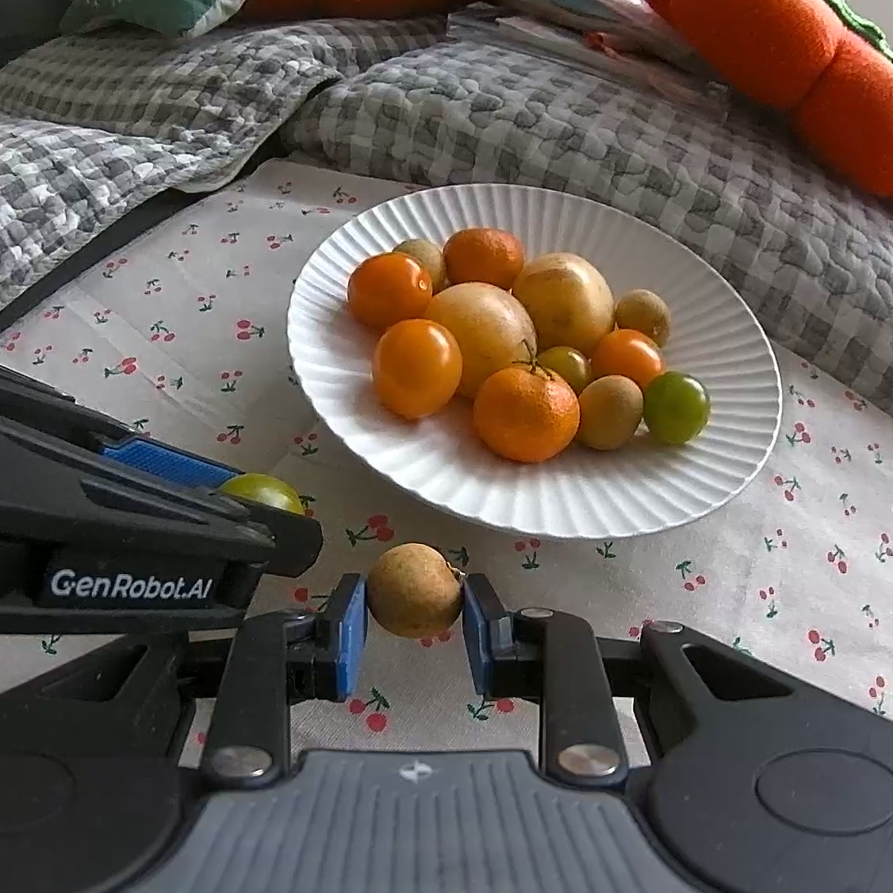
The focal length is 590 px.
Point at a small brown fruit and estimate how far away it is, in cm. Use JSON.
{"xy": [416, 590], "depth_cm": 13.3}
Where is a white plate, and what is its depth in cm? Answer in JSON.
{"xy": [546, 501], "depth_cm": 18.8}
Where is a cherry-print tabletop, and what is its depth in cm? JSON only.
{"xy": [855, 596], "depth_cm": 20.5}
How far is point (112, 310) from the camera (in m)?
0.285
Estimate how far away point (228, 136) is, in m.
0.341
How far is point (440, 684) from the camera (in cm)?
18.3
